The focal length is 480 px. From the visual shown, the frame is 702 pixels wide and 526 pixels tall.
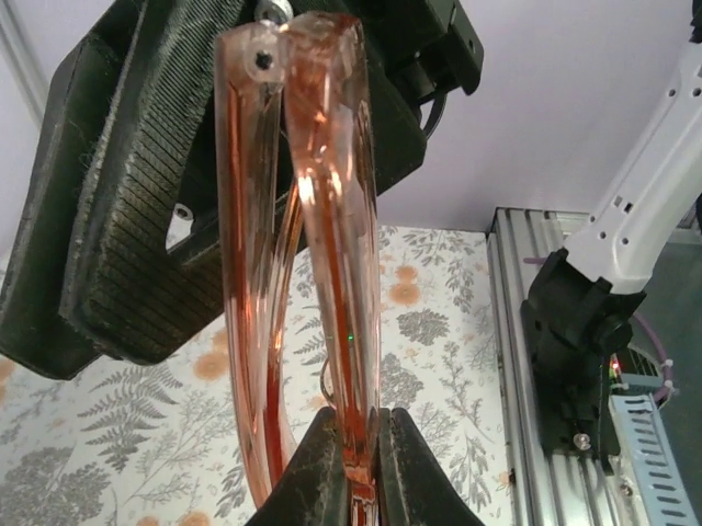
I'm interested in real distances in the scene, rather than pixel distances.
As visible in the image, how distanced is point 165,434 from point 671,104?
52.1 centimetres

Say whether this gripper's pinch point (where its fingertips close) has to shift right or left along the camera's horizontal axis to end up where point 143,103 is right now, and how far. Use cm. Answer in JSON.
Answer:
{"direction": "left", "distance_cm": 3.5}

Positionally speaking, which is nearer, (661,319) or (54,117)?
(54,117)

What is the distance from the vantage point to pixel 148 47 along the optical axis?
0.077 meters

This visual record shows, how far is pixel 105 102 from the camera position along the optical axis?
0.108 metres

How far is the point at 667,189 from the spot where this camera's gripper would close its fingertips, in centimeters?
35.3

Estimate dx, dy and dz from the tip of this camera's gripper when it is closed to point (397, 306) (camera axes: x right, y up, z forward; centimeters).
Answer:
(5.7, -2.0, 50.5)

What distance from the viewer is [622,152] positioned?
2.196ft

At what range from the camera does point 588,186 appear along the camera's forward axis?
0.711 meters

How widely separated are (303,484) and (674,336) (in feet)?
2.034

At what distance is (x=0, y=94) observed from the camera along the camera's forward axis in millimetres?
681

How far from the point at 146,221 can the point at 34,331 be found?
35mm

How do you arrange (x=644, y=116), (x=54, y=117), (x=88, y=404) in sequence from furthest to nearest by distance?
(x=644, y=116) > (x=88, y=404) > (x=54, y=117)

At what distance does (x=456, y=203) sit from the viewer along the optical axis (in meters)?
0.755

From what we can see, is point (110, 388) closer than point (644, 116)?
Yes

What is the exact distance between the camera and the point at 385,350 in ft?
1.795

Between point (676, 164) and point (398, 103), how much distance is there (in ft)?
1.061

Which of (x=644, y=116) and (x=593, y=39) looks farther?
(x=644, y=116)

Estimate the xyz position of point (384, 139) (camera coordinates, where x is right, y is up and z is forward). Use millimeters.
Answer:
(8, 29, 110)

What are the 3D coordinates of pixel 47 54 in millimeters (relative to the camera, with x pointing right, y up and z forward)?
(-450, 310, 697)

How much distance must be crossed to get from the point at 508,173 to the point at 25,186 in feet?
2.445

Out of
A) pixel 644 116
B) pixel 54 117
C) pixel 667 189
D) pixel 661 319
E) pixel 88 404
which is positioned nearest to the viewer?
pixel 54 117

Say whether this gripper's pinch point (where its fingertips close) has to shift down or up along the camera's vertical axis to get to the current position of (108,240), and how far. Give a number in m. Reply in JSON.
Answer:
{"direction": "up", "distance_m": 0.037}

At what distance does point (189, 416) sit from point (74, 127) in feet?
1.444

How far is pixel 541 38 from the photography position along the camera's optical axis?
0.588 meters

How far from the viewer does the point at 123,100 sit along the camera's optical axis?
75 mm

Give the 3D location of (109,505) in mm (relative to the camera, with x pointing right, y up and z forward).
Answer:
(-214, -215, 418)
